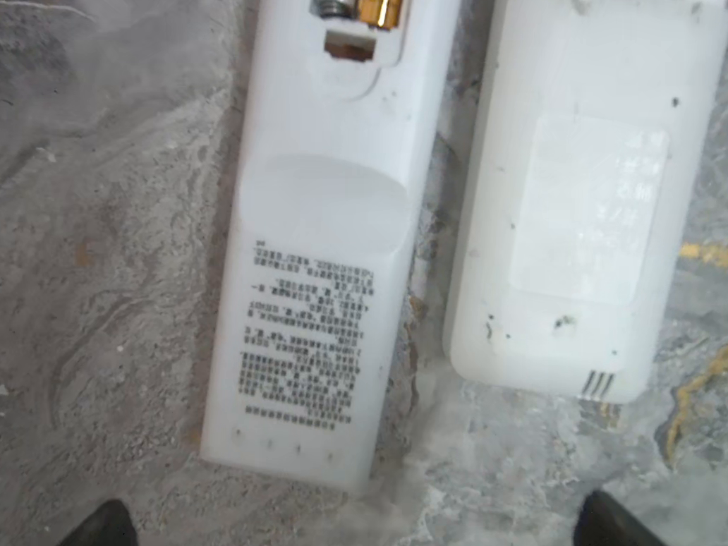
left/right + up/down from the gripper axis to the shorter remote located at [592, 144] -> Right: 0.059 m, then up: 0.058 m
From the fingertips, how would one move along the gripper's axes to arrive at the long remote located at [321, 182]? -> Left: 0.007 m, then up: 0.049 m, then forward: 0.051 m
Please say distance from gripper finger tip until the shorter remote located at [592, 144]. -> 0.097 m
